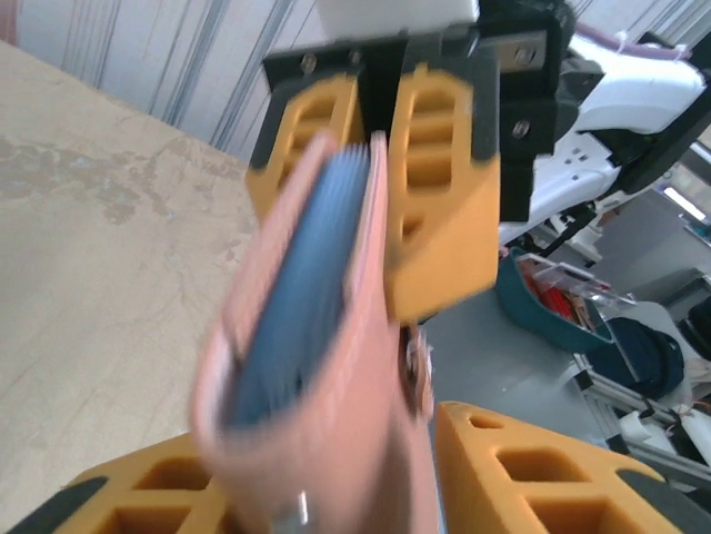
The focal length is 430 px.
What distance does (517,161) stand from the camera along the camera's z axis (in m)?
0.15

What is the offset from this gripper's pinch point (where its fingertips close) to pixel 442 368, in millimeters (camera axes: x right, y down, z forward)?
(119, 102, 470)

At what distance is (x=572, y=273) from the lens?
0.72 metres

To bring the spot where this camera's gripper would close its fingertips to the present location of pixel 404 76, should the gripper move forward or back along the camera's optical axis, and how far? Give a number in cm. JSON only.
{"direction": "forward", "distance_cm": 2.3}

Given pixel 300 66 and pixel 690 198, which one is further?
pixel 690 198

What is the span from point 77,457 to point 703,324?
295.0 cm

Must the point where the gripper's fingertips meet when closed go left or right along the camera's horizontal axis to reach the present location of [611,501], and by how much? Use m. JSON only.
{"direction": "right", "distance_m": 0.033}

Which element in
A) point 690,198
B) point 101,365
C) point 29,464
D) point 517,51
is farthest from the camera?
point 690,198

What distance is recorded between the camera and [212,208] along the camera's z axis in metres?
0.52

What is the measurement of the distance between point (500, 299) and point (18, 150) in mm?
718

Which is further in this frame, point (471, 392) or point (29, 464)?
point (471, 392)

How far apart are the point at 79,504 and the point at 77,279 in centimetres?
36.1

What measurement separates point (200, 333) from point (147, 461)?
343 millimetres

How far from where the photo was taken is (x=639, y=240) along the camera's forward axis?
2.74 m

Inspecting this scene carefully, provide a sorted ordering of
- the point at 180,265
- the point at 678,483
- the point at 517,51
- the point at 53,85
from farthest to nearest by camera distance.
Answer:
the point at 678,483 > the point at 53,85 > the point at 180,265 > the point at 517,51

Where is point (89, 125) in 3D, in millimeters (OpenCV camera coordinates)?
(-303, -161, 497)

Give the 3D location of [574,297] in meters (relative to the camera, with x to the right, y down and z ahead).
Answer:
(0.424, 0.063, 0.816)

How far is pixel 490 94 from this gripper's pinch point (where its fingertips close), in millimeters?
84

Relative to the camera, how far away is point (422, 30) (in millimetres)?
137

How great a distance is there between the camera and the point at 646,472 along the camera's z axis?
0.06 m

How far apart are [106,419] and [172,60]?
49.7cm

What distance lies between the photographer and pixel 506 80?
0.14m

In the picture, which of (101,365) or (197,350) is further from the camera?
(197,350)

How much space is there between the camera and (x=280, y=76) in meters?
0.14

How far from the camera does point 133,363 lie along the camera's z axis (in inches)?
13.45

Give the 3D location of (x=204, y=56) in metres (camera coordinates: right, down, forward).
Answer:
(-0.203, -0.288, 0.596)

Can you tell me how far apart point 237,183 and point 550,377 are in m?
0.58
